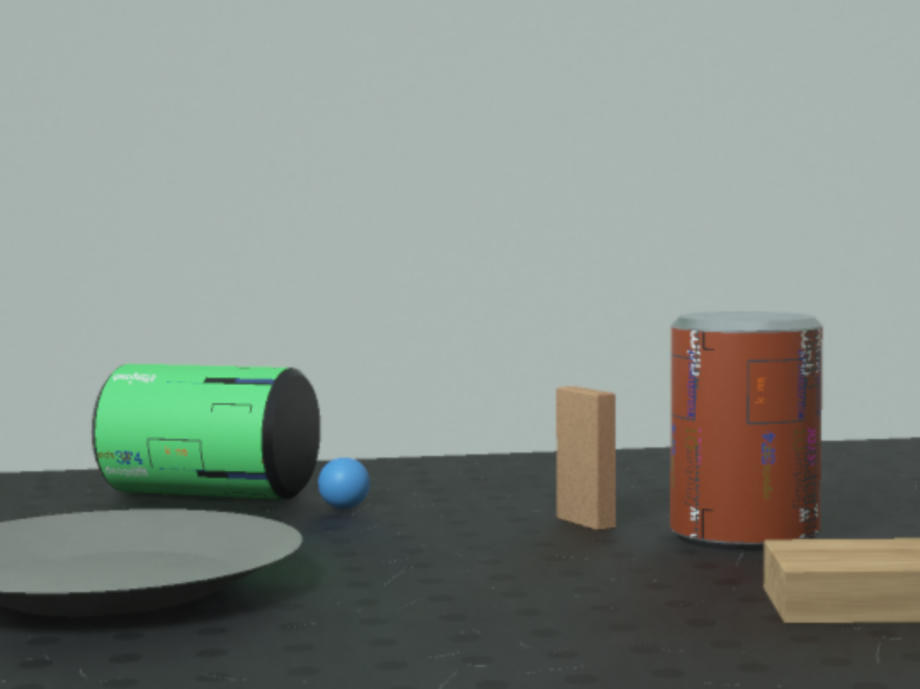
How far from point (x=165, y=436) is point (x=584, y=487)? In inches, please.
9.4
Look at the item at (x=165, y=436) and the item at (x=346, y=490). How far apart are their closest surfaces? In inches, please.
0.9
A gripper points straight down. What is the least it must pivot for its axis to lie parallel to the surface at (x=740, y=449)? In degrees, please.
0
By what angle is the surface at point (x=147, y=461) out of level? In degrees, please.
68
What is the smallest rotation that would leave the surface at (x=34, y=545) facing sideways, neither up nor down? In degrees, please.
63
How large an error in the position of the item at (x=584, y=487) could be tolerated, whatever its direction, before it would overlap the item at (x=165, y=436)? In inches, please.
6.1
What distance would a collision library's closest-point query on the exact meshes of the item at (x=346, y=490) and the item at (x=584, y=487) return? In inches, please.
4.2
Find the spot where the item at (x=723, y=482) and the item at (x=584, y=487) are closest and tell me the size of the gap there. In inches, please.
1.2
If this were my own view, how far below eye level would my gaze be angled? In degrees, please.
5
